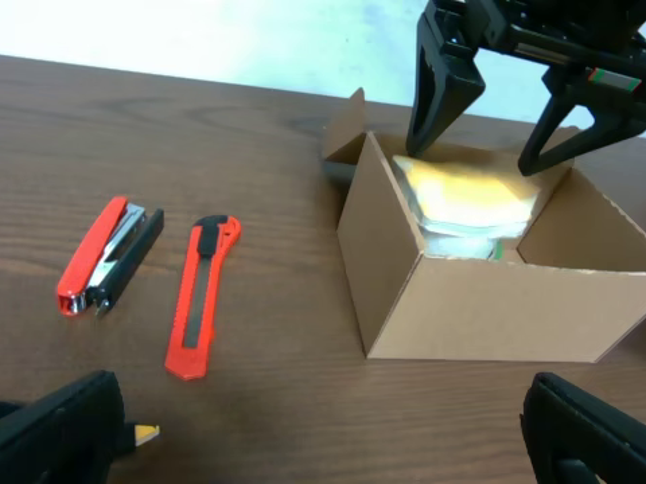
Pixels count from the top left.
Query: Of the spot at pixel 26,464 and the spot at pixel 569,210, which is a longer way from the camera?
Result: the spot at pixel 569,210
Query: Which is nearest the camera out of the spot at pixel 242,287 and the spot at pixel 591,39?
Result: the spot at pixel 591,39
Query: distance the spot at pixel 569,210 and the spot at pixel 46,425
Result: about 15.6 inches
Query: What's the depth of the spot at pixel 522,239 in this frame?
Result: about 16.5 inches
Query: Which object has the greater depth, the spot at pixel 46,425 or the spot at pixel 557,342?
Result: the spot at pixel 557,342
